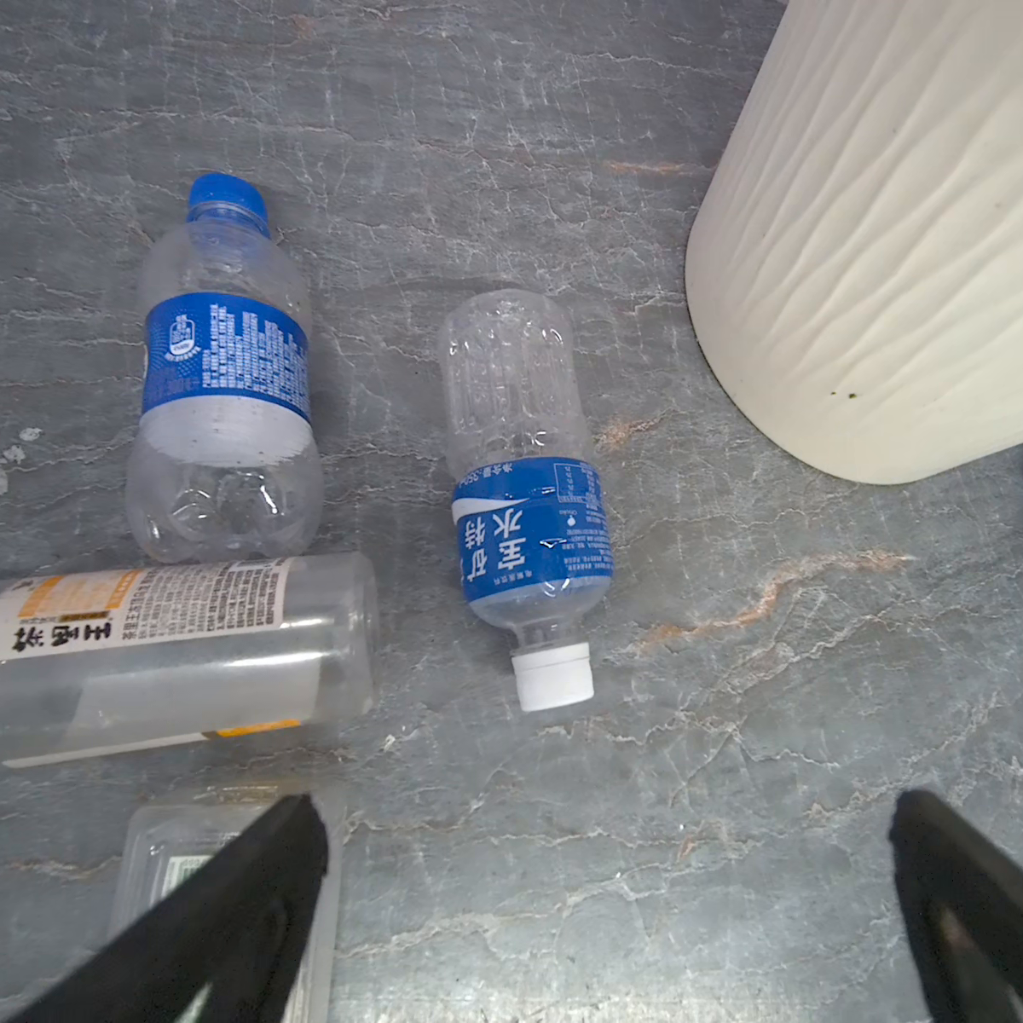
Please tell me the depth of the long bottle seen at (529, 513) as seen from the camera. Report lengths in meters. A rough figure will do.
~0.22m
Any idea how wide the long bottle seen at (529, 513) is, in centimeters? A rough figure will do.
~6cm
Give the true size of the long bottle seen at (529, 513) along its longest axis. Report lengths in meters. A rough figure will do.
~0.16m
